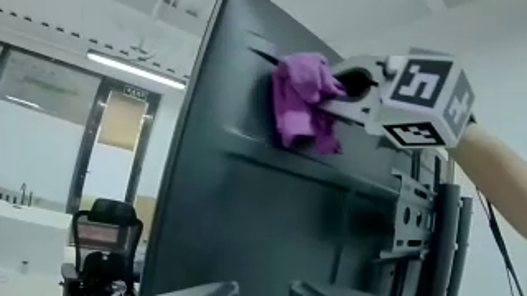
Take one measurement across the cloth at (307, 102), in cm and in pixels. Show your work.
True size ≈ 12.1 cm
Endpoints: (307, 53), (307, 137)
Size in pixels = 137 - 53 = 84 px
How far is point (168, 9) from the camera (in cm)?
253.3
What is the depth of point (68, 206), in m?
3.18
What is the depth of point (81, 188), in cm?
330.9
